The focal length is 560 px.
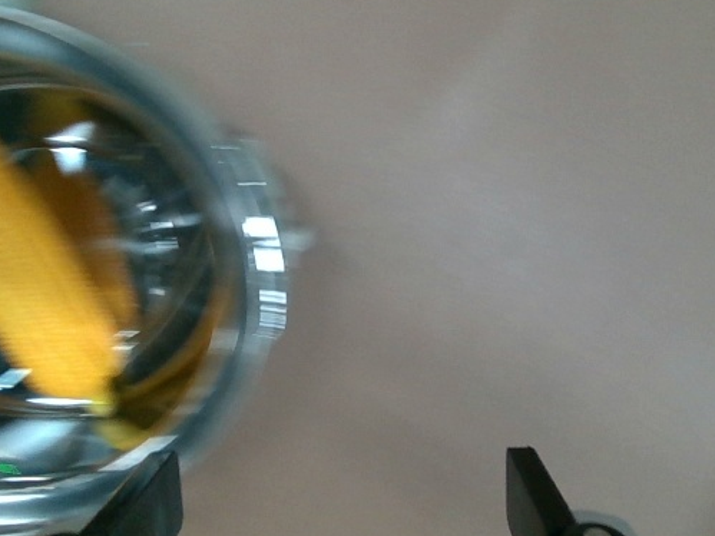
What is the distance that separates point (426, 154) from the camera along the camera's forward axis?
1.283 feet

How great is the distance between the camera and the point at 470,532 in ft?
1.55

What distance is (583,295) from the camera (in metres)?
0.44

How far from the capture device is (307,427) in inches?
16.81

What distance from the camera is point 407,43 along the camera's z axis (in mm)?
372

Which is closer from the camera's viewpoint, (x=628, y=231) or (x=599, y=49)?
(x=599, y=49)

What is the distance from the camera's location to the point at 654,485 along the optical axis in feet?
1.60

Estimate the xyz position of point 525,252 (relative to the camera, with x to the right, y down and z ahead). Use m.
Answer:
(0.129, -0.012, 0.420)

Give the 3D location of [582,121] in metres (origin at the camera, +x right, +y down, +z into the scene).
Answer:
(0.167, -0.109, 0.401)

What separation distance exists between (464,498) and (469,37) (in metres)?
0.36

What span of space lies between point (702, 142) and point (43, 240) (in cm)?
46.3

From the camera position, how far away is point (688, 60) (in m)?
0.40

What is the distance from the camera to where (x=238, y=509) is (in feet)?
1.42

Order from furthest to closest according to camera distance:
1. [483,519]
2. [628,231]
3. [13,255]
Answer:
[483,519] → [628,231] → [13,255]

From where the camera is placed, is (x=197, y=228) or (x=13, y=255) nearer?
(x=13, y=255)

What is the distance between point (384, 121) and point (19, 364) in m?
0.28

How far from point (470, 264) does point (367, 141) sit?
120 mm

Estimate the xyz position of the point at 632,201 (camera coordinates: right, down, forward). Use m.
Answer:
(0.216, -0.052, 0.423)

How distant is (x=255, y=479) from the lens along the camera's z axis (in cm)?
43.0

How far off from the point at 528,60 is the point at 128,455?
361 millimetres

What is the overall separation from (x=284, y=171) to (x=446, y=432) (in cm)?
24.1

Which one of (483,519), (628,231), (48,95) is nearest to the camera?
(48,95)

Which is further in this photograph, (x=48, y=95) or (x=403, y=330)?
(x=403, y=330)
